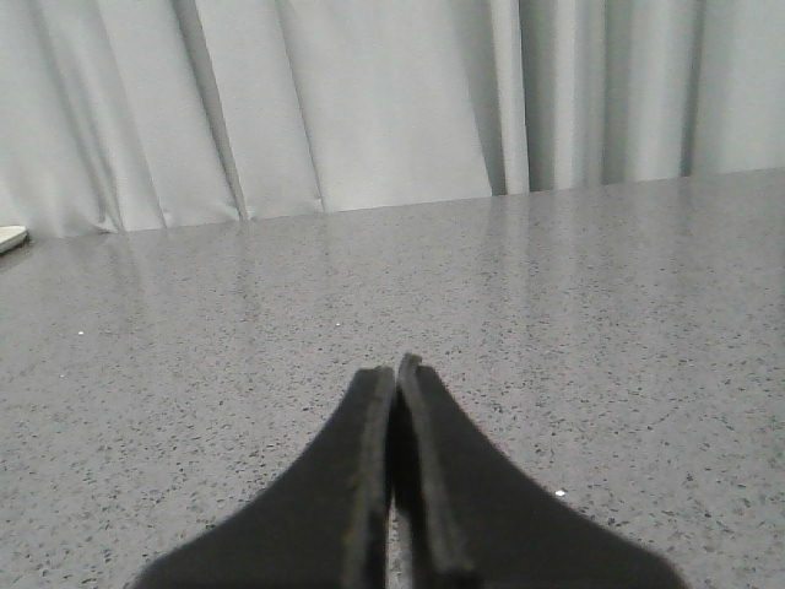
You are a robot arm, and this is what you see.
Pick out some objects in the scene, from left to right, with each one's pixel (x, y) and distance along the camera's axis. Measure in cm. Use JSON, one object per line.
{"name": "white plate", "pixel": [10, 236], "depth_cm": 68.3}
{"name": "white curtain", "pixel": [115, 115], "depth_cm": 66.0}

